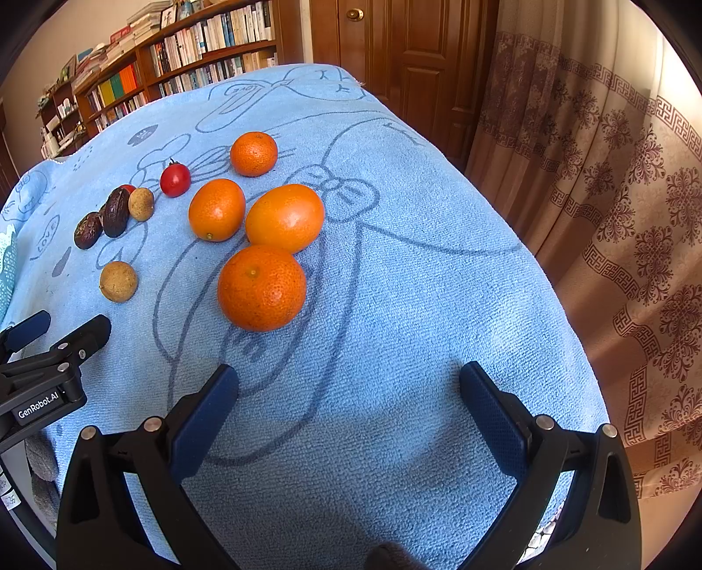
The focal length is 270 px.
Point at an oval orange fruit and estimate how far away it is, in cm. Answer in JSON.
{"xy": [262, 286], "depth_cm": 10.0}
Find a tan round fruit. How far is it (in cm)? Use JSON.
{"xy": [142, 197], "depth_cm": 15.9}
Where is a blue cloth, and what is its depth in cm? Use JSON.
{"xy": [349, 442], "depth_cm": 9.0}
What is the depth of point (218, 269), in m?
0.14
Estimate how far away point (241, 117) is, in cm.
26.8
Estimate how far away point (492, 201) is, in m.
0.93
